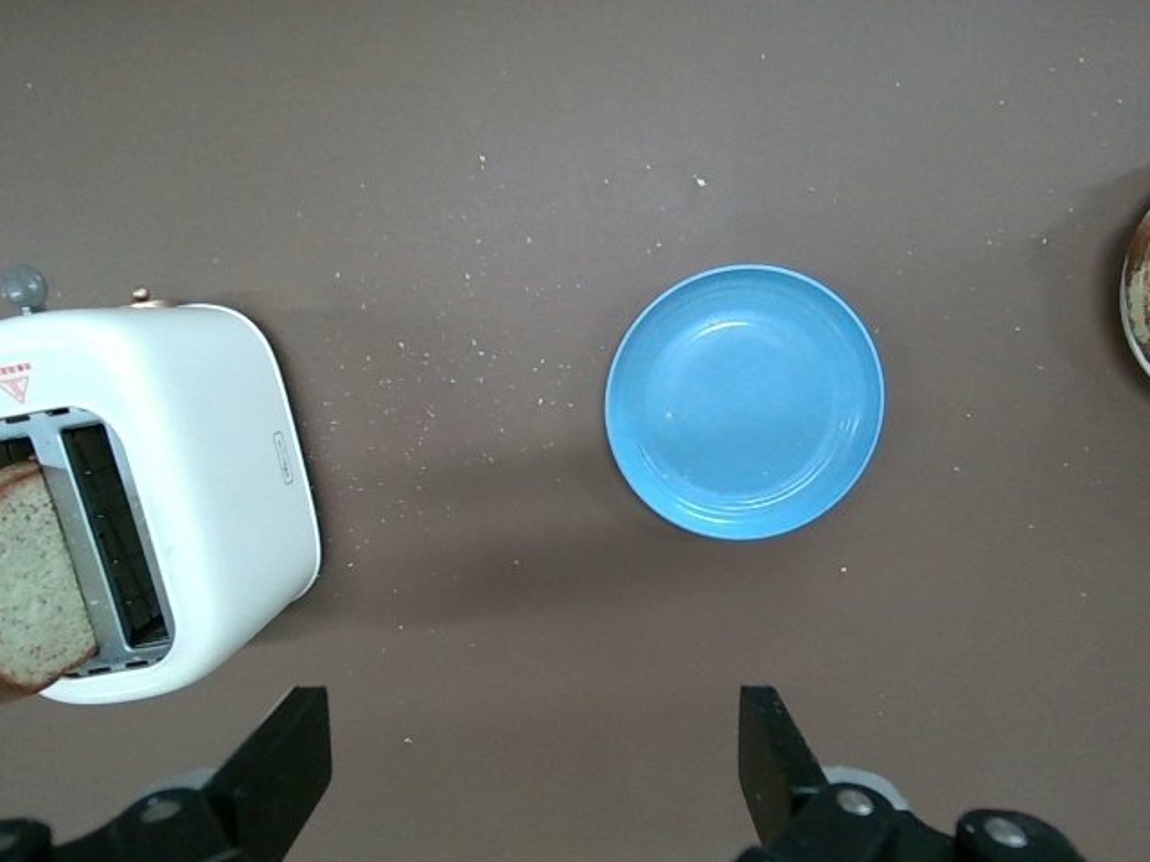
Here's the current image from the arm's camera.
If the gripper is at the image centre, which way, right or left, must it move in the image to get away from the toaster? right
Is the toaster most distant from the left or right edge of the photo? right
